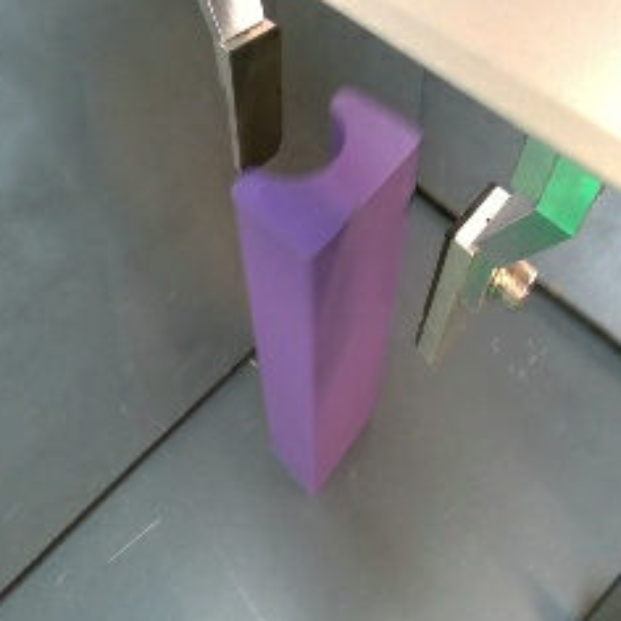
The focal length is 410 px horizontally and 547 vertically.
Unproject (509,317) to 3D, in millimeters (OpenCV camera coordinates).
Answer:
(143, 4, 294)

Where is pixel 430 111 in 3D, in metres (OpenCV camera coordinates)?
(0.099, -0.124, 0.342)

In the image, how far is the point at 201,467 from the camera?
245 millimetres

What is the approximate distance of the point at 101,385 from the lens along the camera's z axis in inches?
8.98

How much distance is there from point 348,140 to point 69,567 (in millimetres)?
220

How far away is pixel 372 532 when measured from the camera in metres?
0.23

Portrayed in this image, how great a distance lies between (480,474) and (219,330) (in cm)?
17.1

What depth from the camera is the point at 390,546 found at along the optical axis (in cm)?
22.4

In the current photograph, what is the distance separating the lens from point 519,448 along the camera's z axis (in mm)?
248

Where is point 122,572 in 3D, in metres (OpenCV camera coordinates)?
(-0.101, 0.106, 0.218)

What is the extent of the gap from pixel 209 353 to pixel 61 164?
112 mm

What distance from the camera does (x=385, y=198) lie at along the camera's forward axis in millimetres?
139

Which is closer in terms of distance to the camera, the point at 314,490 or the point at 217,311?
the point at 314,490

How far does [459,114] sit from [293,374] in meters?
0.25

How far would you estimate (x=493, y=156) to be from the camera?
317 mm

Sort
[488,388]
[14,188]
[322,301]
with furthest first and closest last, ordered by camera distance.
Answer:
[488,388] → [14,188] → [322,301]

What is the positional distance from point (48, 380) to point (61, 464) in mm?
35

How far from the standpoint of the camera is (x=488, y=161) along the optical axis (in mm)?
319

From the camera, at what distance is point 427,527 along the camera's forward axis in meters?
0.23

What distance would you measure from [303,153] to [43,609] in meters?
0.25

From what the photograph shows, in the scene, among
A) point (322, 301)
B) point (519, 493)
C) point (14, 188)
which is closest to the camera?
point (322, 301)

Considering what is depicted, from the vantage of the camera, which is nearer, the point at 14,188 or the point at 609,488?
the point at 14,188
